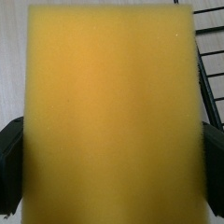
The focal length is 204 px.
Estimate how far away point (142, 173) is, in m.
0.07
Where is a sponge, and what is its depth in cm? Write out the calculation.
Position in the image: (113, 116)
Opposite edges: (24, 114), (200, 114)
Apparent size = 200 - 24 = 176 px
Physical size ≈ 6.1 cm
Distance = focal length · physical size / apparent size = 204 · 6.1 / 176 = 7.1 cm
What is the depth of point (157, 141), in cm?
6.7
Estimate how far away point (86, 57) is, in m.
0.07
